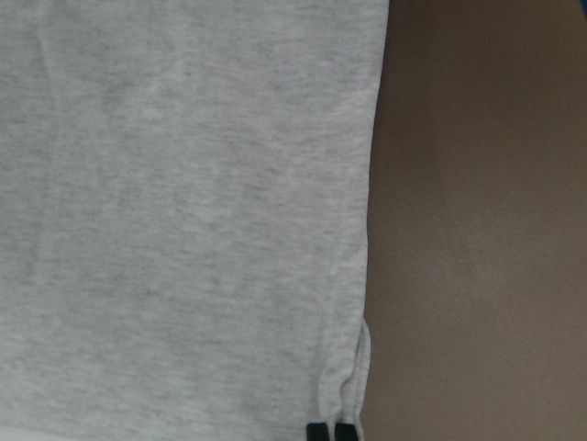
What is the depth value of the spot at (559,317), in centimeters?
21.9
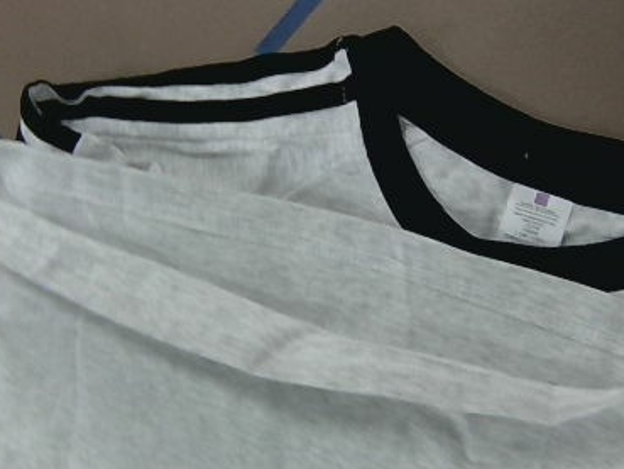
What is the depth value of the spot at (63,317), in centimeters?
40.6
